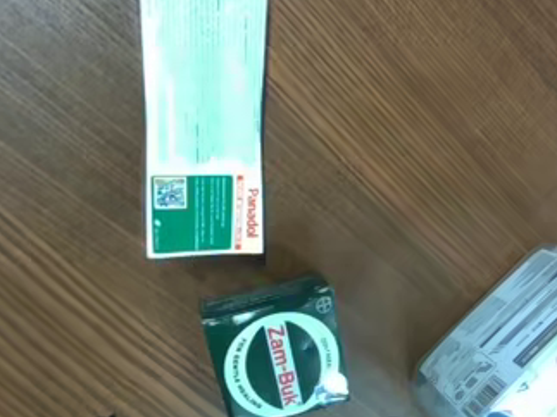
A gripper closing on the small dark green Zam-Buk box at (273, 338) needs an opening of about 2.4 inches.
